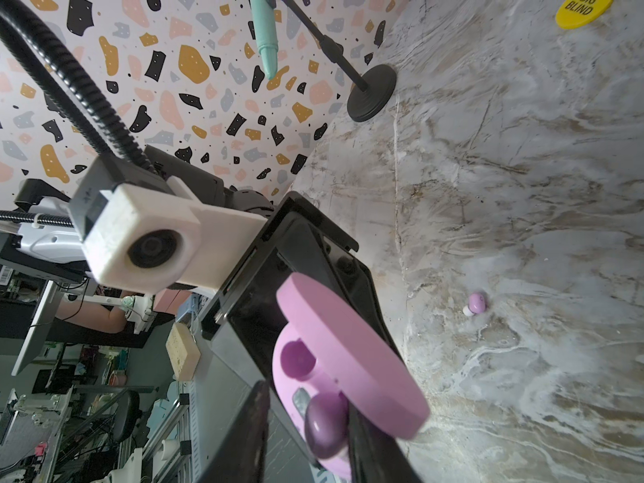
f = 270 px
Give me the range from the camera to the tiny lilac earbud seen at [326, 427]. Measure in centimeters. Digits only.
9.5
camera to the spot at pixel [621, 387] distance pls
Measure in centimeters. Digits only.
23.5
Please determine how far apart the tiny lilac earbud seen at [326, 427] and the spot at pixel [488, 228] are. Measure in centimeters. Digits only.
32.7
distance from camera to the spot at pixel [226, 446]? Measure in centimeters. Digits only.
6.4
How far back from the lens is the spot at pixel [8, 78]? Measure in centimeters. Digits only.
44.9
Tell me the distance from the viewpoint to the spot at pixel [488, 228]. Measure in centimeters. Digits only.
34.1
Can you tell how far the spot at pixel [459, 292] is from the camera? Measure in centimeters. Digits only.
34.2
